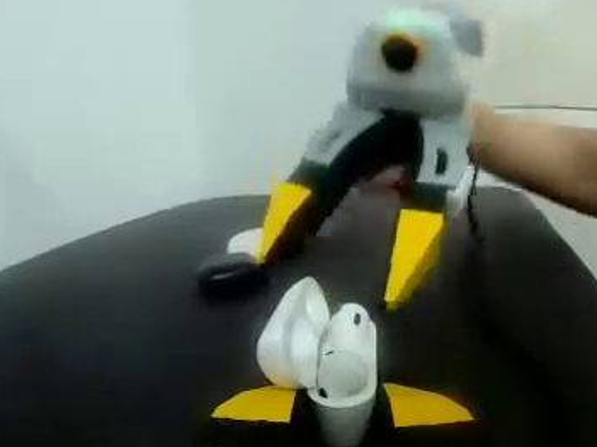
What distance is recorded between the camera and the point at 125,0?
57.9 centimetres

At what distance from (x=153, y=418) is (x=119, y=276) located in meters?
0.23

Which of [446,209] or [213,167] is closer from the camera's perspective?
[446,209]

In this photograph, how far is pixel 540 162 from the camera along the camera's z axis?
255 millimetres

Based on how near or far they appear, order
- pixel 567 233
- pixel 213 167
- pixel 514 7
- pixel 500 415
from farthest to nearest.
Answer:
pixel 213 167 > pixel 567 233 > pixel 514 7 > pixel 500 415

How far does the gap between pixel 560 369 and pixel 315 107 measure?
0.67 m

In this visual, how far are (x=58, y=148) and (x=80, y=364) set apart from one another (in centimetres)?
49.2

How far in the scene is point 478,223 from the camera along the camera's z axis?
36.6 cm

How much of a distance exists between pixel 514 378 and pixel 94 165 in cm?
69.0

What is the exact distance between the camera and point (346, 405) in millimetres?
92

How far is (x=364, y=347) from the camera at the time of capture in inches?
4.38

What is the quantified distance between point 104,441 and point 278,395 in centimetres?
9.5

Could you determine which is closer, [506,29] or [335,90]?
[506,29]

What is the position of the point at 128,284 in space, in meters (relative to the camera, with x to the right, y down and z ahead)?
(-0.161, 0.057, 0.310)

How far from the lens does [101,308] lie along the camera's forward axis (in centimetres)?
26.0

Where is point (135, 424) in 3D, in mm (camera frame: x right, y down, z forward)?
(-76, 88, 131)

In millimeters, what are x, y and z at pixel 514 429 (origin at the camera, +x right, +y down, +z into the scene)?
(77, 78, 100)

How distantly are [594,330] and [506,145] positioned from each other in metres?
0.18

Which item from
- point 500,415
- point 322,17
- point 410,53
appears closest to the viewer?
point 500,415

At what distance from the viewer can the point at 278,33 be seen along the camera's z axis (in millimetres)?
696

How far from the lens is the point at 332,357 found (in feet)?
0.34

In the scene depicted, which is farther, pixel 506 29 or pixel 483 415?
pixel 506 29

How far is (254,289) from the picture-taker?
0.27 metres
